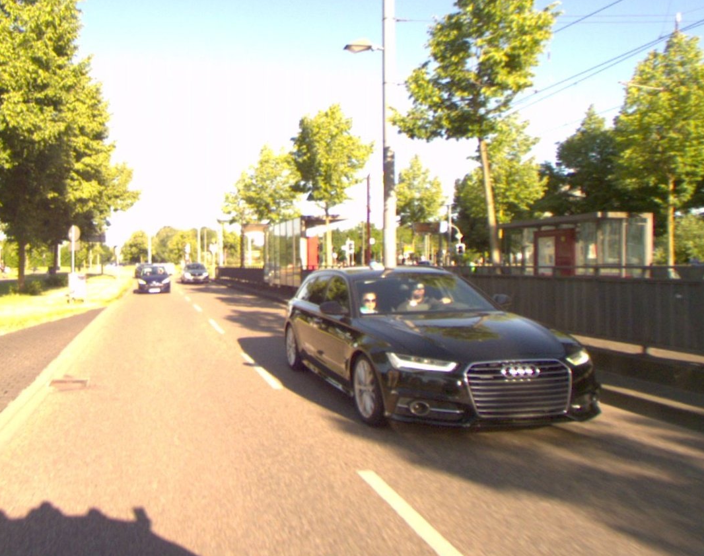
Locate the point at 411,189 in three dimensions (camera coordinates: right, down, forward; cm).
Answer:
(311, -588, 4292)

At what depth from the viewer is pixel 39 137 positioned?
1627cm

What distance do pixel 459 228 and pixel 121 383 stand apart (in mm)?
67511

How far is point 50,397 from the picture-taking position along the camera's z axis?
7.15 m

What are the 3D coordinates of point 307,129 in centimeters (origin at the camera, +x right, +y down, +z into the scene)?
(-166, -486, 2011)

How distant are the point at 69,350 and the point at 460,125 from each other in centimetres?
816

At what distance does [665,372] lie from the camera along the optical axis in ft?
24.9

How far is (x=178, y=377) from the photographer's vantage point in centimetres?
853

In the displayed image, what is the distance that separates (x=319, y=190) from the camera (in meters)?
20.2

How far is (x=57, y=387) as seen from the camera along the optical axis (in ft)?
25.2

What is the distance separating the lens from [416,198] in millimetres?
41592

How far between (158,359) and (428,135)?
629cm

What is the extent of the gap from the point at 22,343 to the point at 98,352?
188 cm

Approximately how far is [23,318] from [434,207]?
29964 mm

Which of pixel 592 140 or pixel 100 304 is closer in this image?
pixel 100 304

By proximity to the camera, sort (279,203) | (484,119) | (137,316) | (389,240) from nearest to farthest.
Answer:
1. (484,119)
2. (389,240)
3. (137,316)
4. (279,203)

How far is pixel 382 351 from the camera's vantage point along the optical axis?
643 cm

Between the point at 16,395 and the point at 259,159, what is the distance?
24541 millimetres

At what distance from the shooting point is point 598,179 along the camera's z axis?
44520mm

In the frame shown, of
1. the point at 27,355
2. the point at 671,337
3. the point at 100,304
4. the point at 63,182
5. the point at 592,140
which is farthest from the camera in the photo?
the point at 592,140

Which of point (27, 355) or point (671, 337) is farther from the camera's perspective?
point (27, 355)

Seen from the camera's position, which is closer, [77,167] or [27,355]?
[27,355]

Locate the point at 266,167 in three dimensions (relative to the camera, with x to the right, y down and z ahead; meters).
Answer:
(-4.26, -5.27, 28.71)
